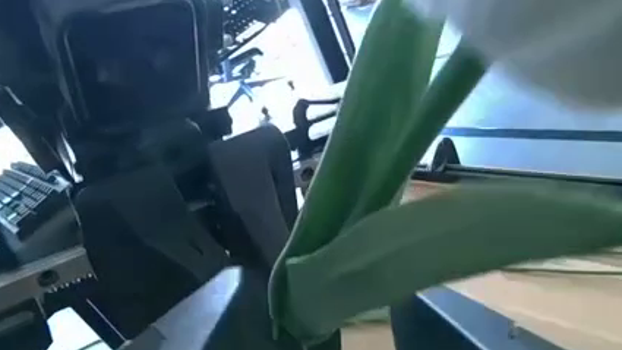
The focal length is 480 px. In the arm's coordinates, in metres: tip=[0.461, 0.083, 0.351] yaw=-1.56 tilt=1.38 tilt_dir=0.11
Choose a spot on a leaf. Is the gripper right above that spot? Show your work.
Leaf: at (379, 273)
Where the gripper would land: below the image
Gap right in the image ≈ 0.014 m
Gap up in the image ≈ -0.019 m (as if seen from straight overhead; perspective puts the point's pixel above the landing spot)
Image right, in the arm's axes = (cos(yaw), sin(yaw)) = (cos(-1.56), sin(-1.56)) = (0.011, -1.000)
Image up, in the arm's axes = (-sin(yaw), cos(yaw)) = (1.000, 0.011)
Move = gap right * image right + gap up * image up = 0.014 * (0.011, -1.000) + (-0.019) * (1.000, 0.011) = (-0.019, -0.014) m
Goal = tip + move = (0.461, 0.083) + (-0.019, -0.014) = (0.442, 0.069) m
Distance to move = sqrt((-0.019)^2 + (-0.014)^2) = 0.024 m
Lined up (within 0.02 m)? 0.024 >= 0.02, so no
